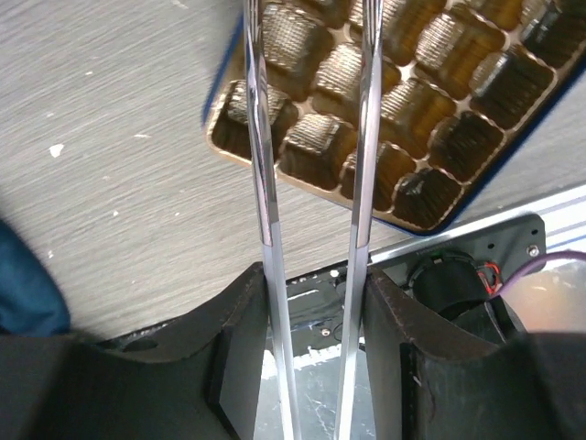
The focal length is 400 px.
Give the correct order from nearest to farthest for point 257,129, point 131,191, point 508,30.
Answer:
point 257,129
point 508,30
point 131,191

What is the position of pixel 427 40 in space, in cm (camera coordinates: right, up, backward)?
(8.1, 10.7, -23.2)

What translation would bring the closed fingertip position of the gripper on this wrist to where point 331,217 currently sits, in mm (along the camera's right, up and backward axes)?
(26, 22, -193)

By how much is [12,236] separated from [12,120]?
0.101 metres

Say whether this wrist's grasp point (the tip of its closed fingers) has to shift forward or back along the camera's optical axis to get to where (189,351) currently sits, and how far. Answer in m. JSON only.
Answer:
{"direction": "back", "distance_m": 0.079}

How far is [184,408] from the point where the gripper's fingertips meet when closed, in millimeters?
94

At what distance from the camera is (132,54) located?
265 mm

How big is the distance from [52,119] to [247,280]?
0.243 meters

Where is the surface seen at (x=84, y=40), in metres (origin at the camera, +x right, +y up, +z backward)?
(-0.131, 0.113, -0.261)

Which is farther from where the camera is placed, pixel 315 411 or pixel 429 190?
pixel 315 411

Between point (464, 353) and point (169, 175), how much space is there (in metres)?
0.285

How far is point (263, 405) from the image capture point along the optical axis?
0.502 metres

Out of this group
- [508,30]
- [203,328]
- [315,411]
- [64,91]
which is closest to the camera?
[203,328]

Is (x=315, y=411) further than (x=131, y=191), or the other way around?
(x=315, y=411)

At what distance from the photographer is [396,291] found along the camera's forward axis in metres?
0.111

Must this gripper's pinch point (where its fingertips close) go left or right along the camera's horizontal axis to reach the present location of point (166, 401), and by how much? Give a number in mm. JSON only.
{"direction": "left", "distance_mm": 25}

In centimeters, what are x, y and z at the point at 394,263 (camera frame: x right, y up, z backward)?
(9.6, -4.1, -36.7)

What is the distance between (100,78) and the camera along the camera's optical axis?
274 millimetres

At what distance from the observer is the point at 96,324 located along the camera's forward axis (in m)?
0.414

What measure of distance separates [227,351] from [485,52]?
0.230 metres

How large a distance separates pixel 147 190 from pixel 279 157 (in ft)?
0.436

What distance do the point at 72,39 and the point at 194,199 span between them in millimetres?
133

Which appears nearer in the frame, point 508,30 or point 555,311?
point 508,30

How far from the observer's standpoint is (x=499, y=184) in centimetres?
32.6

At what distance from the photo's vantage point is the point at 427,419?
57mm

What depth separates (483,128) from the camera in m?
0.252

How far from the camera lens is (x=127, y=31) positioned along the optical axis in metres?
0.258
